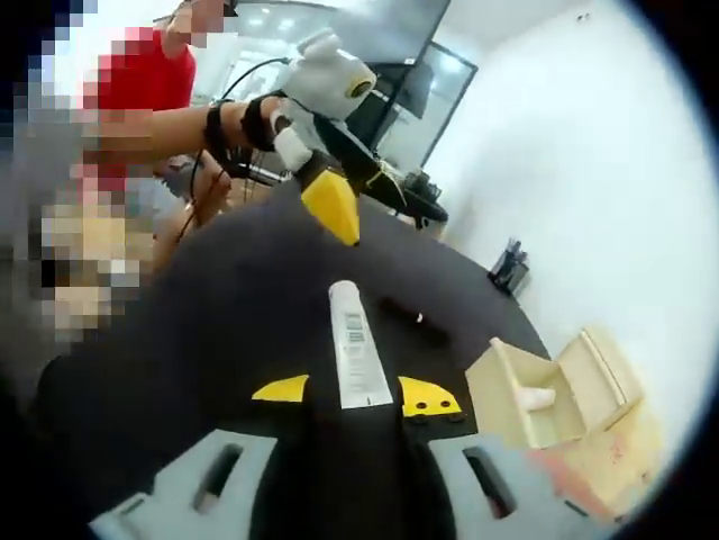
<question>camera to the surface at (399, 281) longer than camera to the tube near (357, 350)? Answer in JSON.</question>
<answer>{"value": true}</answer>
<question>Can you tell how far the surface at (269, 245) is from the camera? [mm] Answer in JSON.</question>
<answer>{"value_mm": 260}</answer>
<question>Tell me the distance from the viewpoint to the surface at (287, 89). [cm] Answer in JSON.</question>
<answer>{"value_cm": 15.2}</answer>
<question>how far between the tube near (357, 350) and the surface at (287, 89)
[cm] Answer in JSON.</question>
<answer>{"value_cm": 22.5}</answer>
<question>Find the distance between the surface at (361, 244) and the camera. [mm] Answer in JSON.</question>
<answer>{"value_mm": 376}</answer>
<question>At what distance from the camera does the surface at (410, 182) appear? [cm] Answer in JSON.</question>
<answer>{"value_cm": 126.5}</answer>
